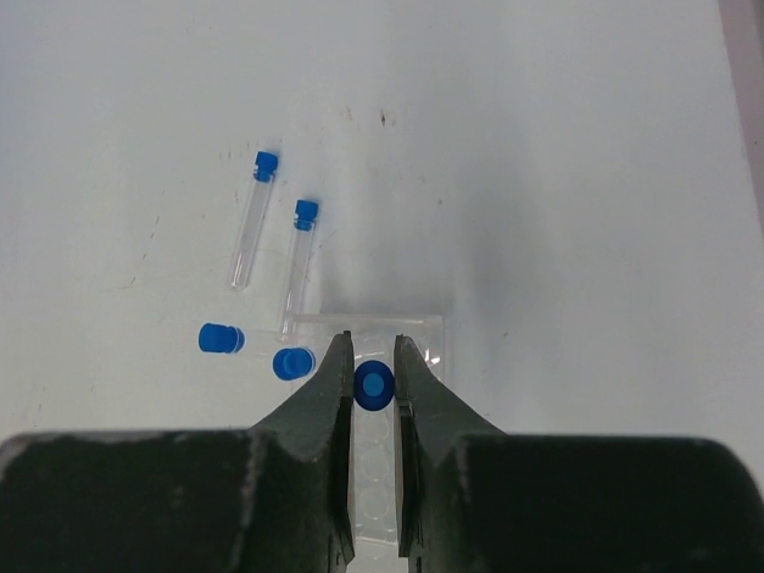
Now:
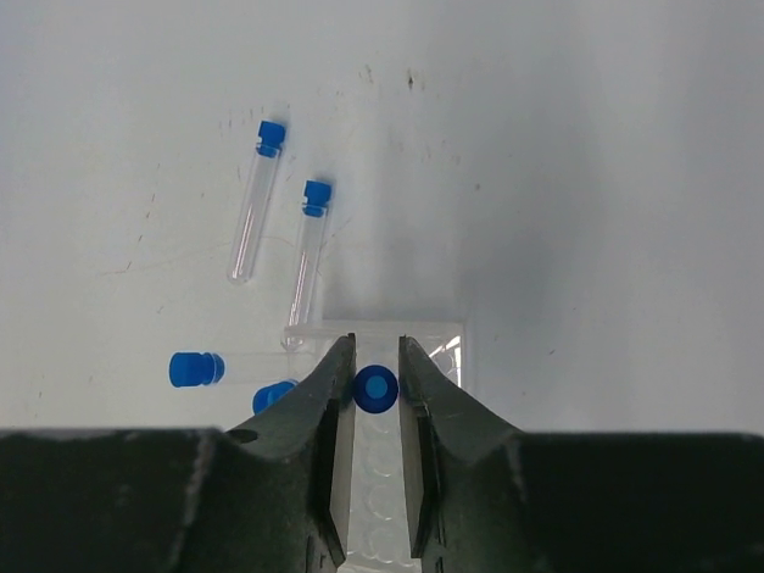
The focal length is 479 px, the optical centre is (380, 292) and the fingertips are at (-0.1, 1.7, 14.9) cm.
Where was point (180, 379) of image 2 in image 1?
[209, 345]
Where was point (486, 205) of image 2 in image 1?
[449, 216]
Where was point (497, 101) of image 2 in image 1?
[454, 134]
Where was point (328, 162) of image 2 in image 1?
[315, 185]
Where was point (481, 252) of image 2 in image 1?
[449, 255]
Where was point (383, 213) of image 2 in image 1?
[363, 226]
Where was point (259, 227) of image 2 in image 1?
[255, 242]
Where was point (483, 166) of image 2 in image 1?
[444, 185]
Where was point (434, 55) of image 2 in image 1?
[402, 98]
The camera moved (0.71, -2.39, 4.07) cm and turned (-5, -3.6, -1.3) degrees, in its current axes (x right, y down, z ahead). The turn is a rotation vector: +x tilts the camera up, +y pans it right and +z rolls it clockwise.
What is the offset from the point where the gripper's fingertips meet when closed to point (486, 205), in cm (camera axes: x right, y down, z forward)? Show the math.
Match in image 1: (449, 216)
Lens distortion: small
Corrected for the turn = (449, 216) rotated by (5, 3.6, 1.3) degrees = (484, 173)
Shift in y = 173 - 205 = -32 px
Pixels from centre = 173 - 292 = -119 px
Depth = (focal length * move down - pixels from centre * move ahead) / shift = (479 * (-2.39) - (-119) * 4.07) / (-32) = (-1144.81 - (-484.33)) / (-32) = -660.48 / (-32) = 20.6 cm
Right of the camera = (x - centre x) * depth / focal length = (486 - 380) * 20.6 / 479 = 4.6 cm
Down from the camera = (y - centre y) * depth / focal length = (205 - 292) * 20.6 / 479 = -3.7 cm
From the fingertips = (right, down, depth) - fingertips = (4.6, -3.7, 20.6) - (-0.1, 1.7, 14.9) = (4.7, -5.4, 5.7) cm
Between the fingers? no
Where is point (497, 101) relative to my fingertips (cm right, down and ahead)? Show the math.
Match in image 1: (454, 134)
Lens distortion: small
Corrected for the turn = (454, 134) rotated by (5, 3.6, 1.3) degrees = (492, 86)
Shift in y = 86 - 101 = -15 px
Pixels from centre = 86 - 292 = -206 px
Depth = (focal length * move down - pixels from centre * move ahead) / shift = (479 * (-2.39) - (-206) * 4.07) / (-15) = (-1144.81 - (-838.42)) / (-15) = -306.39 / (-15) = 20.4 cm
Right of the camera = (x - centre x) * depth / focal length = (497 - 380) * 20.4 / 479 = 5.0 cm
Down from the camera = (y - centre y) * depth / focal length = (101 - 292) * 20.4 / 479 = -8.1 cm
From the fingertips = (right, down, depth) - fingertips = (5.0, -8.1, 20.4) - (-0.1, 1.7, 14.9) = (5.1, -9.8, 5.5) cm
Between the fingers? no
